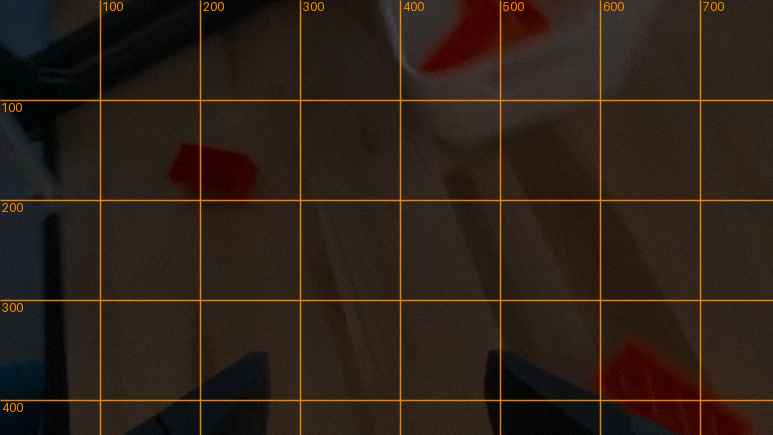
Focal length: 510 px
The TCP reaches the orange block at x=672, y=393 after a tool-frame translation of 6.0 inches right, 3.1 inches down and 4.4 inches forward.
